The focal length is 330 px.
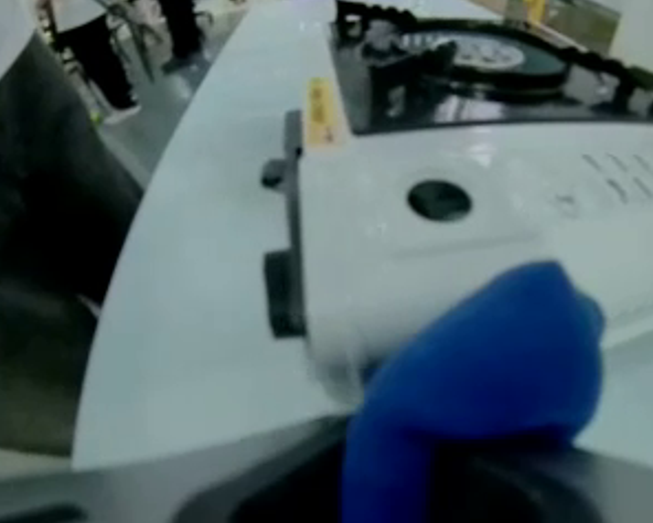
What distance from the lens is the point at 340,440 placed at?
0.292 feet

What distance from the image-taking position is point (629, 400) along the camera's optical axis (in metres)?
0.118

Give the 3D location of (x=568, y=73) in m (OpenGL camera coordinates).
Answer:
(0.154, 0.125, -0.163)

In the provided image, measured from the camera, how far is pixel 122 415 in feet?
0.513

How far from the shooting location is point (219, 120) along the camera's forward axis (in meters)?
0.333

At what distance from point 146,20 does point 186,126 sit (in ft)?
13.323

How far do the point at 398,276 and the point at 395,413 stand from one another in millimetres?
36

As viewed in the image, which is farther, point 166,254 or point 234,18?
point 234,18

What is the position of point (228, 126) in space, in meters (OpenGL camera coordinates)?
(-0.101, 0.133, -0.321)

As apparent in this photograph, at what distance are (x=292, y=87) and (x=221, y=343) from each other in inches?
12.27

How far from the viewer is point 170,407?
15.7 cm

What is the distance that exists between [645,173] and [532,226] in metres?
0.075

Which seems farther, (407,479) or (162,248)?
(162,248)

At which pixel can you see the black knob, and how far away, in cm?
[440, 197], 10.4 cm

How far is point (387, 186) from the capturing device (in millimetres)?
110

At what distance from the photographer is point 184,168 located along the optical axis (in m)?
0.284

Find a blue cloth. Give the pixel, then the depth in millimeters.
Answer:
[470,363], 75 millimeters

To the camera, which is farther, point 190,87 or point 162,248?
point 190,87

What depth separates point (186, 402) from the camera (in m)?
0.158
